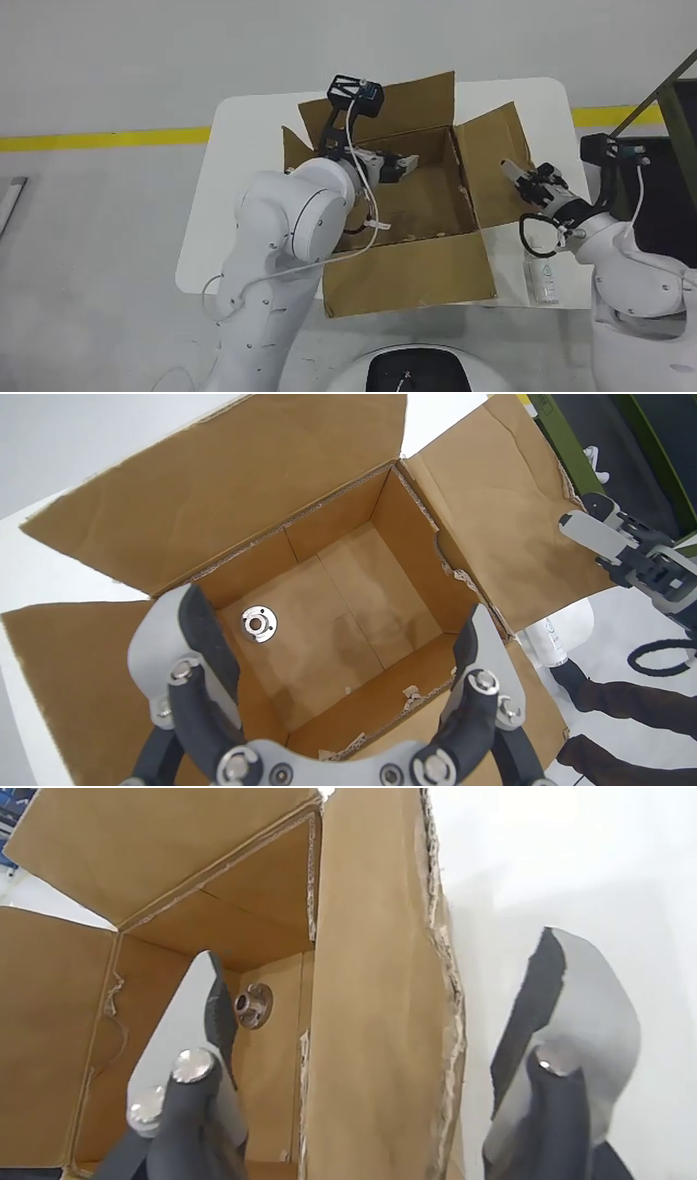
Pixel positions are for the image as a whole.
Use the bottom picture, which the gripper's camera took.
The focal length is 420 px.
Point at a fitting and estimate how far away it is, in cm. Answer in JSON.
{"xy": [252, 1004], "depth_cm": 49.7}
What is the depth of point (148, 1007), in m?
0.42
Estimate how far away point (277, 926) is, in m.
0.41
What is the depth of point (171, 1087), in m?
0.09
